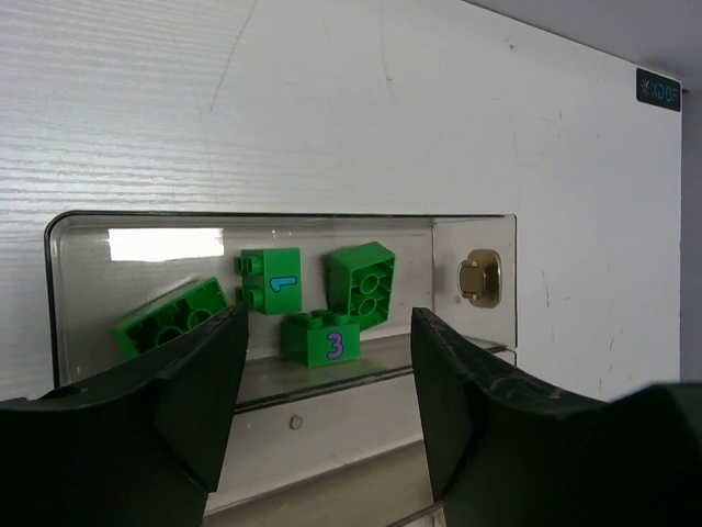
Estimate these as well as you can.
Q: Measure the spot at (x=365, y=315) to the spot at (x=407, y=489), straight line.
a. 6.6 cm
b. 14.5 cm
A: b
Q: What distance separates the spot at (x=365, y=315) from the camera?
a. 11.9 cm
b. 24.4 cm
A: b
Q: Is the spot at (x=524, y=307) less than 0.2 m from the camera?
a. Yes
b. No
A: b
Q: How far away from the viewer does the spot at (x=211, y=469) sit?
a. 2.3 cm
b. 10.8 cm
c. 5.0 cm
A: b
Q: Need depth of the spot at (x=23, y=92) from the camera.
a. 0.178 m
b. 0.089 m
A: a
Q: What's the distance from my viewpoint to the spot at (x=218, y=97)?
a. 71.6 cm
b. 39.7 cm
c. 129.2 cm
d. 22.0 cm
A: d
